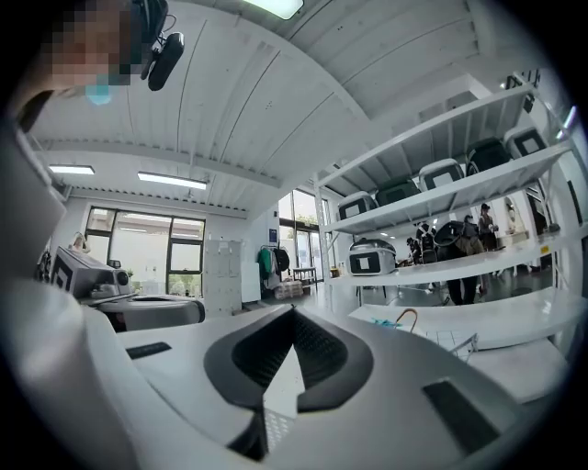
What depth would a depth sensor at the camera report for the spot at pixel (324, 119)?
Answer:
Around 1.45 meters.
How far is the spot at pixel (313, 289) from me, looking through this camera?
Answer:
Around 4.09 meters.
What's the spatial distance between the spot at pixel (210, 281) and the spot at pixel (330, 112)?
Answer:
Around 3.77 meters.
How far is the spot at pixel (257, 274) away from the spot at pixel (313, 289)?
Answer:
Around 1.79 meters.
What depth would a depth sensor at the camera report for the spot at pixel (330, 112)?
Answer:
Around 1.34 meters.
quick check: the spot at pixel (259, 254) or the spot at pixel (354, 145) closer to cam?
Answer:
The spot at pixel (354, 145).
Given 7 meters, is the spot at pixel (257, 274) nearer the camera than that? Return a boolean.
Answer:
True
